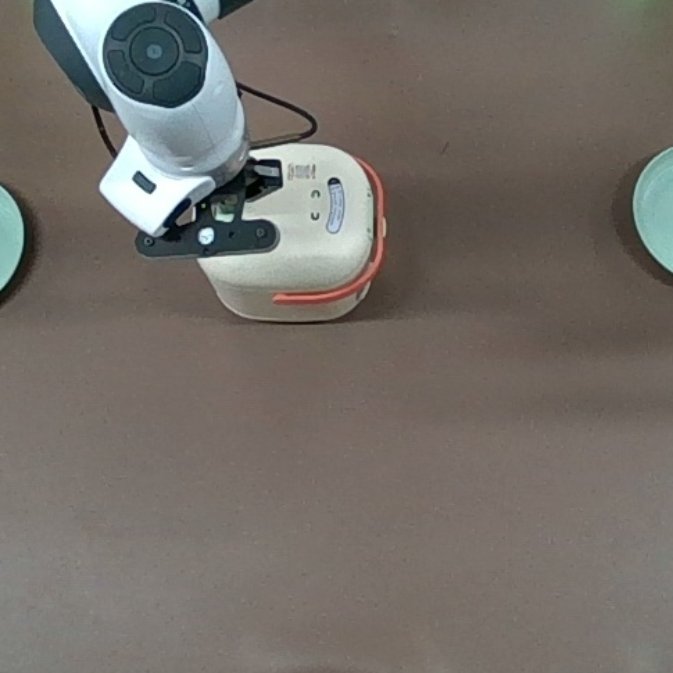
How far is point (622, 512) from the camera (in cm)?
103.0
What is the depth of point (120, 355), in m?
1.110
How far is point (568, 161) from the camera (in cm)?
118.8
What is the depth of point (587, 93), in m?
1.221
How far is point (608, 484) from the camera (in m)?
1.040
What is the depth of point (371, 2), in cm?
127.1
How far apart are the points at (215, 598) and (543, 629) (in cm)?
35.8
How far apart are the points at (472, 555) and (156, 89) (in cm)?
66.7
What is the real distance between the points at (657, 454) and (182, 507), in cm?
54.7
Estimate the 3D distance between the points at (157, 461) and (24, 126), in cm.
49.0
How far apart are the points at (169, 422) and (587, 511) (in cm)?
49.0
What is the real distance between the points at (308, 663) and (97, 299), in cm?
49.5
